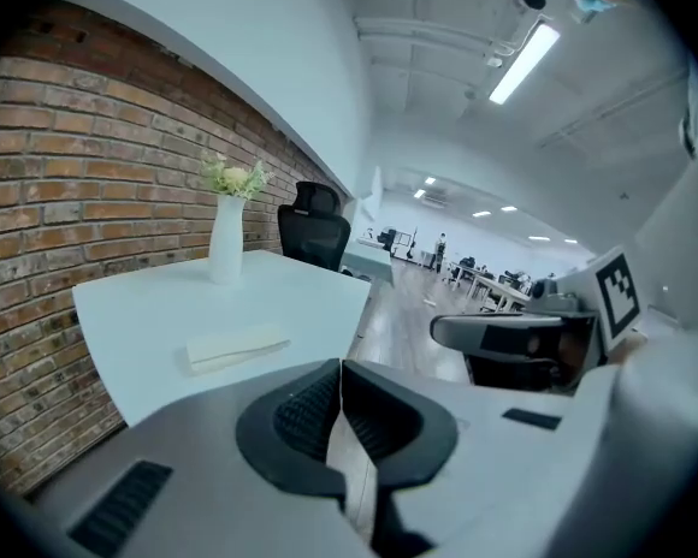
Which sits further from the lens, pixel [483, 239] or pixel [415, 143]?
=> Pixel [483, 239]
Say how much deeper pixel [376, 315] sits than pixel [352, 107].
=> 0.86 meters
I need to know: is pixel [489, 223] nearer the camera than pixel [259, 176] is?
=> No
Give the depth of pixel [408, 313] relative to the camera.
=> 2.58 meters
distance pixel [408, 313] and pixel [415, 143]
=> 2.71 meters
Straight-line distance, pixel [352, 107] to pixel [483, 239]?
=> 5.11 meters
